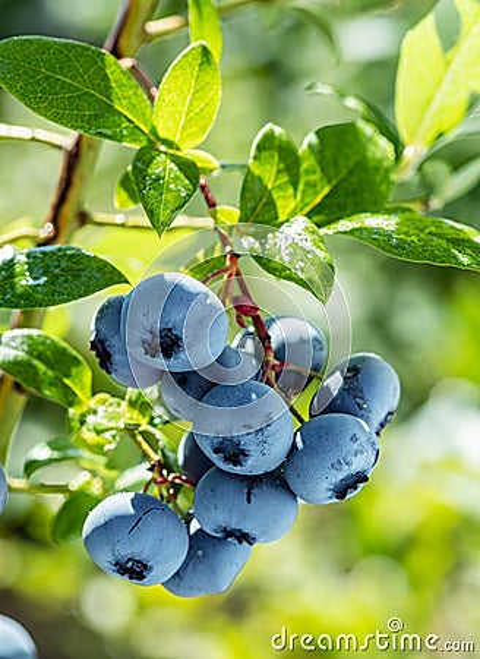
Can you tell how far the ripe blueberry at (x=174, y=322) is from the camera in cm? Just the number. 21.3
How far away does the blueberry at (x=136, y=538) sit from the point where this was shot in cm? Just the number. 22.5
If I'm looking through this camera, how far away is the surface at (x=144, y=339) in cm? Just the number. 21.6
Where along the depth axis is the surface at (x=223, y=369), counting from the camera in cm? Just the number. 22.1
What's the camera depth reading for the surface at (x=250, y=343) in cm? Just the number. 23.0
